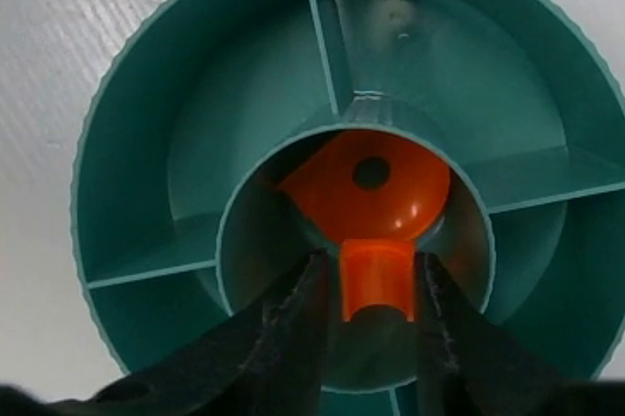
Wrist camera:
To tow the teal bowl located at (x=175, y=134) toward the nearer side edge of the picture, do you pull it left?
yes
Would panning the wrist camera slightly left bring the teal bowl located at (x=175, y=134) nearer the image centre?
yes
